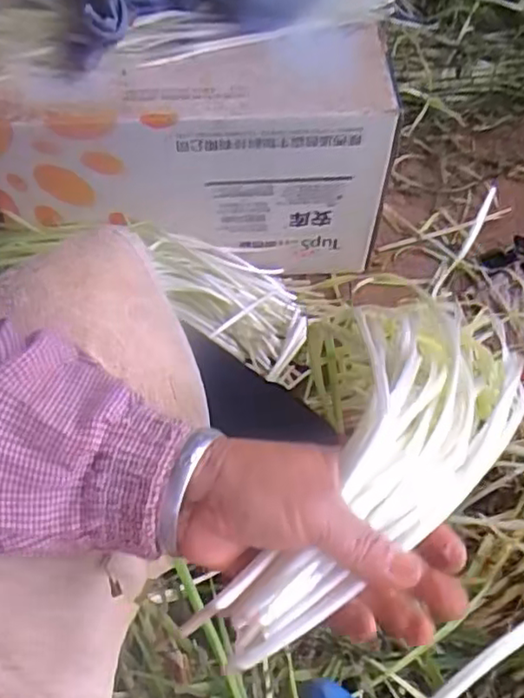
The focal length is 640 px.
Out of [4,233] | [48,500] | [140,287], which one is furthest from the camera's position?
[4,233]

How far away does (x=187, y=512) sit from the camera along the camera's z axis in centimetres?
26.6

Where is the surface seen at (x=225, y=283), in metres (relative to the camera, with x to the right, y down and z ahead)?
(-0.042, -0.075, 0.751)

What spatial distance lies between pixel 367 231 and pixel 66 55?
0.39 m

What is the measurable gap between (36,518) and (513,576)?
428 millimetres

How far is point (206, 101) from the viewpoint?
679 mm

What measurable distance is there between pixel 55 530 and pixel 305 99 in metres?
0.55

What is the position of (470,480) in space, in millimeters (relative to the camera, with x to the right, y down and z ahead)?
(96, 61, 298)

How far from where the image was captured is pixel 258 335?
716 millimetres

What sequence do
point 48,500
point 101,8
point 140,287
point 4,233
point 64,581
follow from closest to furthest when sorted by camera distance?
point 48,500
point 64,581
point 140,287
point 101,8
point 4,233

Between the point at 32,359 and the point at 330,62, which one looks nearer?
the point at 32,359

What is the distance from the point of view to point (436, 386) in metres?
0.33

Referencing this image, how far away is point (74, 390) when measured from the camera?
272mm

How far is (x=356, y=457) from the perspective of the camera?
0.29 m

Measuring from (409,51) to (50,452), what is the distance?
0.98 meters

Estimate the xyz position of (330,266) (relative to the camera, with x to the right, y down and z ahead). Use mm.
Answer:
(87, -103, 834)

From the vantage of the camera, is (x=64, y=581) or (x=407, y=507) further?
(x=64, y=581)

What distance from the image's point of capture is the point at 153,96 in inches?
26.08

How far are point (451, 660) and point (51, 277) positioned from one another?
423 millimetres

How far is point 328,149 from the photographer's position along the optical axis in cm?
69.0

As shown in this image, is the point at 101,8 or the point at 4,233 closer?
the point at 101,8

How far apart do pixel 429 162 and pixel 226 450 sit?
2.640 ft

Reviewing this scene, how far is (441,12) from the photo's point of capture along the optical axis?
3.582 ft
